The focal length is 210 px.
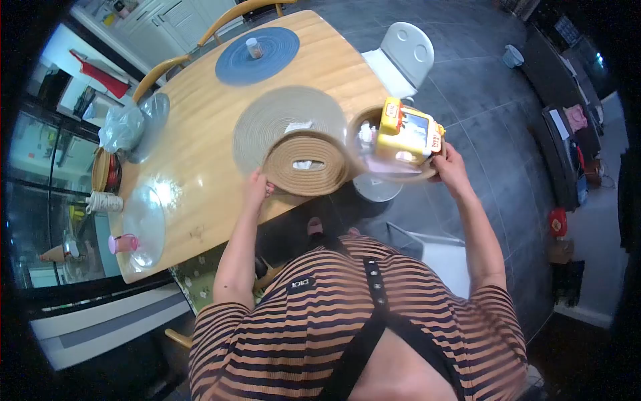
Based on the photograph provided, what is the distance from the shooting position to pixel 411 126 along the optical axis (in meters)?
0.33

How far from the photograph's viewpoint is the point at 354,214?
49.19 inches

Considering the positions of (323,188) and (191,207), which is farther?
(191,207)

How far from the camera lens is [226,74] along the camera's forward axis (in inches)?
23.96

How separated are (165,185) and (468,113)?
1.88 metres

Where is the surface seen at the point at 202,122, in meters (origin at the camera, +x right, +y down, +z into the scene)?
(-0.417, -0.280, 0.603)

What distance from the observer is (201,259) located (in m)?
0.84

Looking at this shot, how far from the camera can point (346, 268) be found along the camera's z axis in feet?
0.91

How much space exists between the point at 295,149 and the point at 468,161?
132.8 cm

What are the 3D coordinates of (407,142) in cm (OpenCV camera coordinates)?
(15.1, -10.4, 33.1)

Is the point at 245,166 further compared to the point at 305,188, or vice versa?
the point at 245,166

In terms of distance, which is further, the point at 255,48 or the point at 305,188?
the point at 255,48

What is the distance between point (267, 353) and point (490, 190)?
1.63 meters

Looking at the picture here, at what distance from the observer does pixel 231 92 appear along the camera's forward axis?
0.60 metres

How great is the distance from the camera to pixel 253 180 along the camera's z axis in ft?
1.54

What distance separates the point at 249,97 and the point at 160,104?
0.49 meters

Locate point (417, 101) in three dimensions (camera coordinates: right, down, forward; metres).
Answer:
(0.725, -0.748, 1.292)

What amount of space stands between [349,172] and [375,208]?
79.1cm

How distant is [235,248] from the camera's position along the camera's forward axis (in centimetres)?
37.6

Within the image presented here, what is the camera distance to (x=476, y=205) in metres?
0.29

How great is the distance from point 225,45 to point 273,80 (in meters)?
0.40
